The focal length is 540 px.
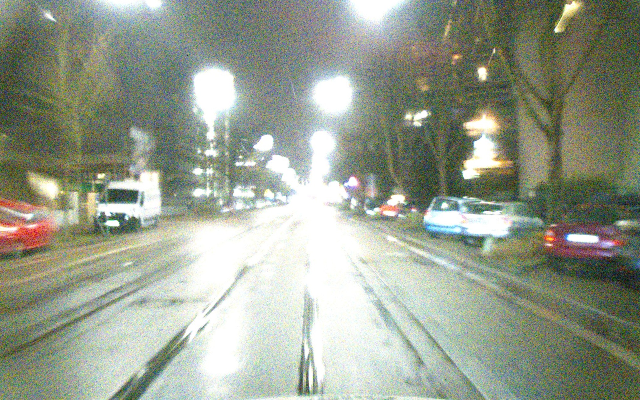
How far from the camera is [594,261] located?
10.4 meters

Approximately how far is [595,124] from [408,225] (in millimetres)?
15858

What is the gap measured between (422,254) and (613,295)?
680cm

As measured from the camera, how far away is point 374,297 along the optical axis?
323 inches

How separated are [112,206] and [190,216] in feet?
72.0

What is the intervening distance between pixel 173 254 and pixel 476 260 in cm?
823

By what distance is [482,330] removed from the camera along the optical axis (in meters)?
6.52

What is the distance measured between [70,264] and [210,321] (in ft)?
25.9

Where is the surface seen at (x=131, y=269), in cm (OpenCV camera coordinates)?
(-424, 152, 1180)

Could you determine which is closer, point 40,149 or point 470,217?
point 470,217

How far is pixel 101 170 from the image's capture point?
5539 cm

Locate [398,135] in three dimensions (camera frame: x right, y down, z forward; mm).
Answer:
(5562, -4498, 41144)

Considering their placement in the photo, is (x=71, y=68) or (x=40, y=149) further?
(x=40, y=149)

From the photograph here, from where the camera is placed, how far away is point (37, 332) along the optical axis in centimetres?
641

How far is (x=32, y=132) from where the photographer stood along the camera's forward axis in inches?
2328

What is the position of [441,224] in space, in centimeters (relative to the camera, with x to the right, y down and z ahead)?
(439, 101, 2031)

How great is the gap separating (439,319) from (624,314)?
2.42 m

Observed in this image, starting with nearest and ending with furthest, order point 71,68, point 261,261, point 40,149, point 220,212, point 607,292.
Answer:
point 607,292, point 261,261, point 71,68, point 220,212, point 40,149

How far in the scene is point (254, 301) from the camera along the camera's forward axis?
814cm

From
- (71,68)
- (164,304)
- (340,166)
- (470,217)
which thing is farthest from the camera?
(340,166)

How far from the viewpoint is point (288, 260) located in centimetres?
1305

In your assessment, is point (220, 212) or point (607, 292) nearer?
point (607, 292)

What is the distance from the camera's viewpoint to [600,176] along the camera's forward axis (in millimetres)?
32873
